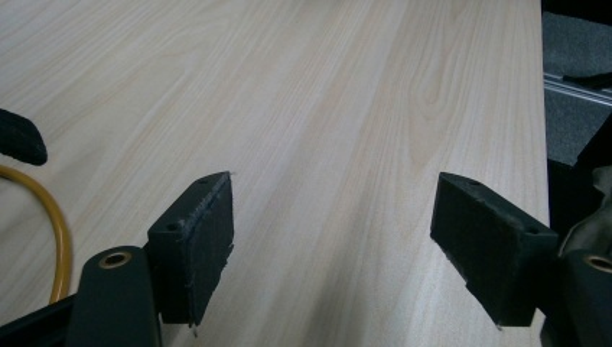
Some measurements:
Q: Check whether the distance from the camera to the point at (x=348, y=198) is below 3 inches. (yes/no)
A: No.
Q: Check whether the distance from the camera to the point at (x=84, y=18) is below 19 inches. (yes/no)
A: Yes.
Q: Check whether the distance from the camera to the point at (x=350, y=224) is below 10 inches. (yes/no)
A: Yes.
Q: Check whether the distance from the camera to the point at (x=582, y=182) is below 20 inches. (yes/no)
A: Yes.
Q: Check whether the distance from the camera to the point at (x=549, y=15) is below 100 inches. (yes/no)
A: Yes.
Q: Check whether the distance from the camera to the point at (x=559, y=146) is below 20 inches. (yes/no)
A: No.
